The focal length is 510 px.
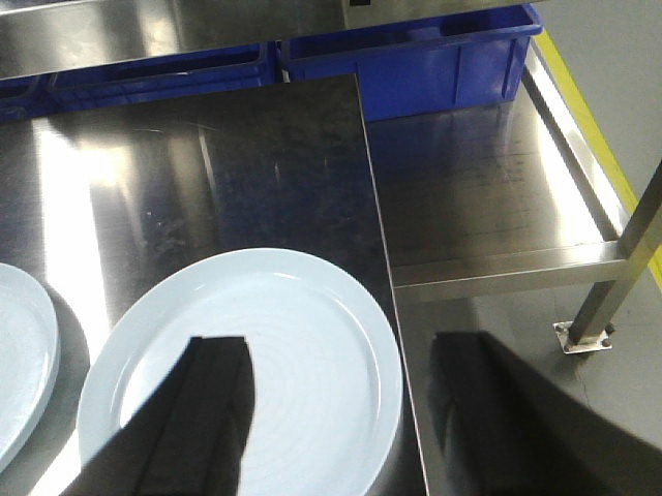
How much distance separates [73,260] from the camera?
1.280 feet

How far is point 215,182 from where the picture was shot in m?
0.426

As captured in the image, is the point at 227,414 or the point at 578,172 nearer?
the point at 227,414

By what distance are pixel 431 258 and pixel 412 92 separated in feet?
1.287

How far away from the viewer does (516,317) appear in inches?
45.76

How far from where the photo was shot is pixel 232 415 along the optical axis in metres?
0.093

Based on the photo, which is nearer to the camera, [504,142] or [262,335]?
[262,335]

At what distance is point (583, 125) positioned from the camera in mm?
1625

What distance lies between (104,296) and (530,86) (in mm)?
1034

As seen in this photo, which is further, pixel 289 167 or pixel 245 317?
pixel 289 167

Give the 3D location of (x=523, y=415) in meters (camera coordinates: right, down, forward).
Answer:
(0.031, 0.030, 0.084)

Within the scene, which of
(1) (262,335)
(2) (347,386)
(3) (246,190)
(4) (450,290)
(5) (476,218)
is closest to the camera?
(2) (347,386)

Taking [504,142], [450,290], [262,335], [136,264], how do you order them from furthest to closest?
[504,142] > [450,290] > [136,264] > [262,335]

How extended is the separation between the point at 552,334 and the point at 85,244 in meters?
1.007

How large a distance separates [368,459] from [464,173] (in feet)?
2.612

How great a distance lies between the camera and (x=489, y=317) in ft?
3.847

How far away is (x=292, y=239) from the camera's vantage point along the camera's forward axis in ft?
1.243

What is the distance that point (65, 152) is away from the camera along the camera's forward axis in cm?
47.3

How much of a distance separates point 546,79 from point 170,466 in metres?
1.209

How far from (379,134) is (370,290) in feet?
2.625

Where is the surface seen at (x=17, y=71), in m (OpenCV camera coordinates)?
(-0.284, -0.144, 0.469)

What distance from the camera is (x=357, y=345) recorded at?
0.312m

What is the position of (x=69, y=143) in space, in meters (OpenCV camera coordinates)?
(-0.242, -0.081, 0.480)
